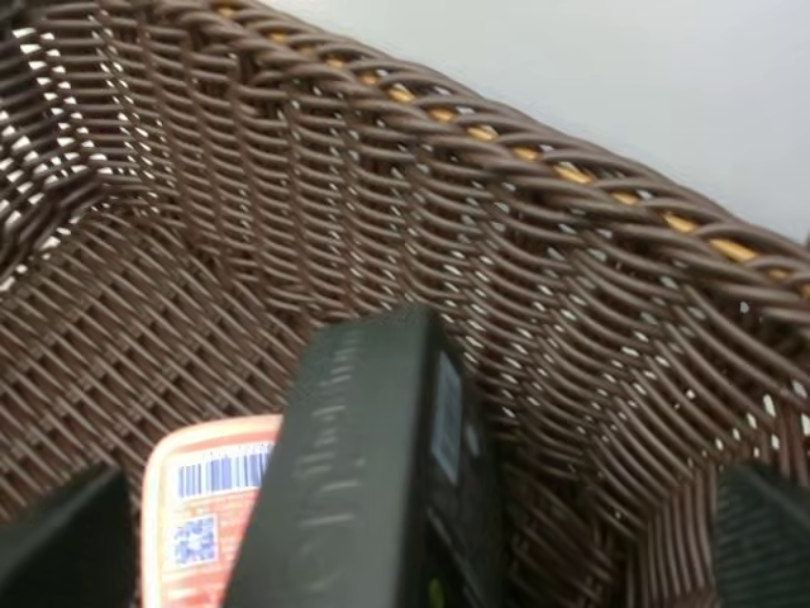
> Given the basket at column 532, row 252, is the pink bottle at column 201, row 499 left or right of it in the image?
Left
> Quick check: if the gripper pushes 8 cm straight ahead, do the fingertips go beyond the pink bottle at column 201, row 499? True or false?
True
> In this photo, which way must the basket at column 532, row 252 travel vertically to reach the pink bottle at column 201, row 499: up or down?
Down
